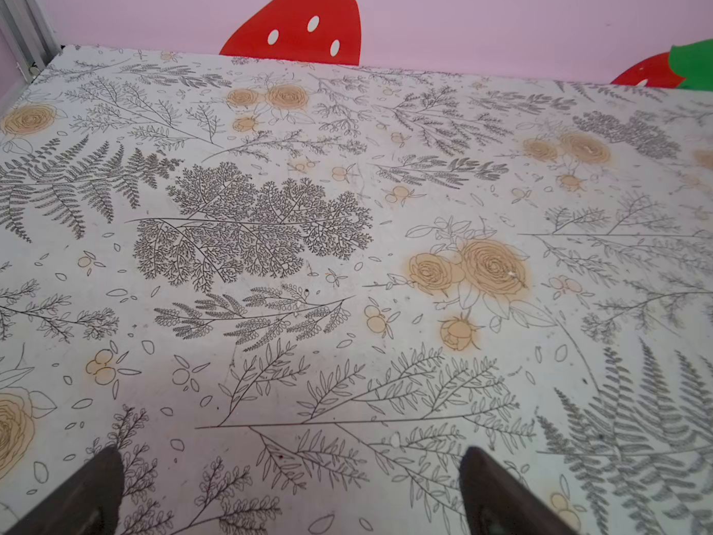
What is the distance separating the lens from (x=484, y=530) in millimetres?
89

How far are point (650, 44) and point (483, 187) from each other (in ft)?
0.985

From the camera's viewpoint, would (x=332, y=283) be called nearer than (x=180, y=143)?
Yes

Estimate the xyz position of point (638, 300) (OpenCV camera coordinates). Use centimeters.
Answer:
(16.7, 1.9, 24.4)

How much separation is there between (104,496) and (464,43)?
1.503 feet

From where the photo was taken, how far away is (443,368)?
19.1 centimetres

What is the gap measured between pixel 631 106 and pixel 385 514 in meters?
0.423

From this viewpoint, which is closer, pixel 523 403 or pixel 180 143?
pixel 523 403

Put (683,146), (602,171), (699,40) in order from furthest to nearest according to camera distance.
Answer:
1. (699,40)
2. (683,146)
3. (602,171)

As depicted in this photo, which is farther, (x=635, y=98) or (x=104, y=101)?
(x=635, y=98)

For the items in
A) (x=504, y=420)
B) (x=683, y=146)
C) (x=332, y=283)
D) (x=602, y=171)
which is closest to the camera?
(x=504, y=420)

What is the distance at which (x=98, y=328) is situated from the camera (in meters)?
0.162

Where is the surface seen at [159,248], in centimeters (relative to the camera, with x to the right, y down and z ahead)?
(-12.3, -1.1, 19.6)

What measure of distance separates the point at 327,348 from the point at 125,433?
0.103 m

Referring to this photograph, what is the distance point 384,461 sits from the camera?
0.524ft

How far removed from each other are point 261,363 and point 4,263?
165mm

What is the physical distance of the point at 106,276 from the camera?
7.04 inches

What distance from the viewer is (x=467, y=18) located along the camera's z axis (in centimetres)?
37.9

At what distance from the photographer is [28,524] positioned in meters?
0.056

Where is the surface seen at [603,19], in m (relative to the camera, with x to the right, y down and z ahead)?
(0.241, -0.233, 0.399)

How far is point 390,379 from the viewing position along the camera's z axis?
0.596 feet

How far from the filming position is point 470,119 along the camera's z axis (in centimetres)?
33.5

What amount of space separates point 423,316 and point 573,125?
0.852 feet
